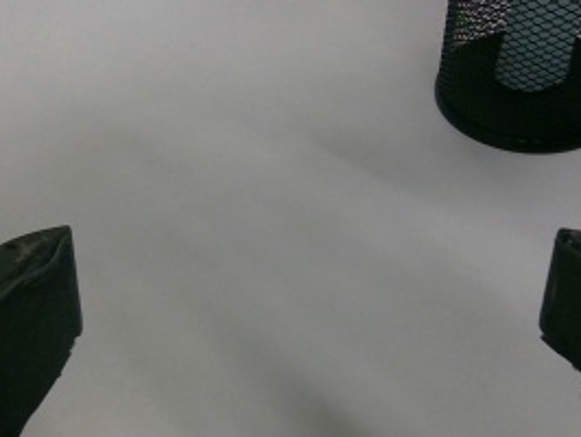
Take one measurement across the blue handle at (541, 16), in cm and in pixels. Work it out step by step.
Real size ≈ 2.5 cm
Edges: (510, 9), (578, 25)
Size in the image = √((578 − 510)² + (25 − 9)²) = 70 px
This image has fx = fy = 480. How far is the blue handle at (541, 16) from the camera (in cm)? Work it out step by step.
Distance from the camera = focal length × real size / size in the image = 480 × 2.5 / 70 = 17.1 cm
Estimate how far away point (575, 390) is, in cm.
14.7
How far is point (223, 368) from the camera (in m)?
0.173
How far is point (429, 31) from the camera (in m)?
0.269
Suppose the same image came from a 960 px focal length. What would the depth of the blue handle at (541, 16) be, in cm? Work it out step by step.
Distance from the camera = focal length × real size / size in the image = 960 × 2.5 / 70 = 34.3 cm
